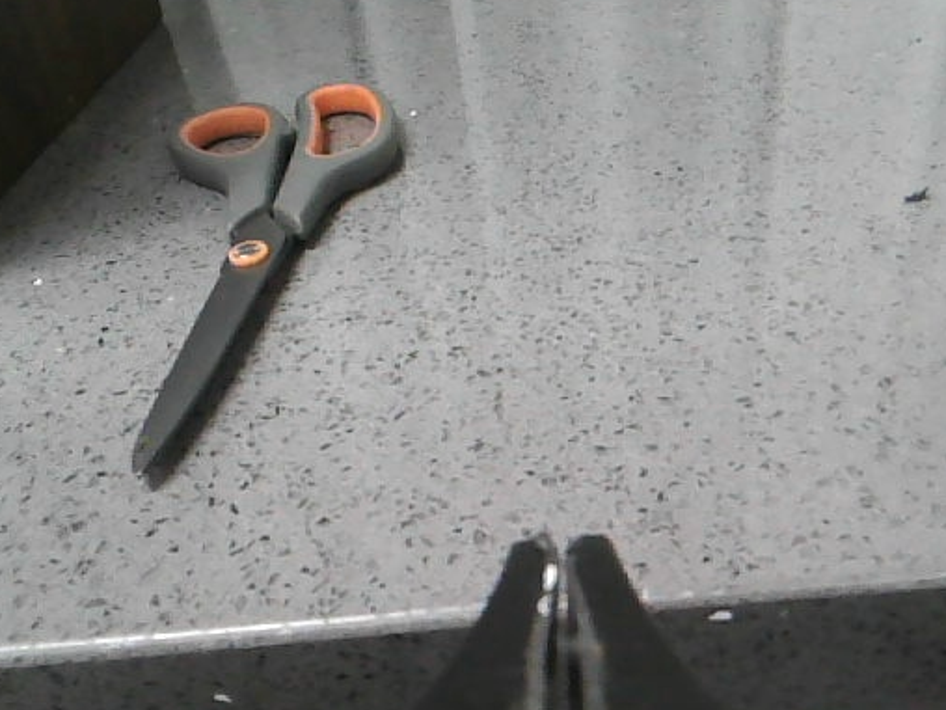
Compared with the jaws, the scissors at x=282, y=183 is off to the left.
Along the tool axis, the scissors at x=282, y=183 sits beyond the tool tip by 0.191 meters.
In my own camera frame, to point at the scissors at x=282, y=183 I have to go up.
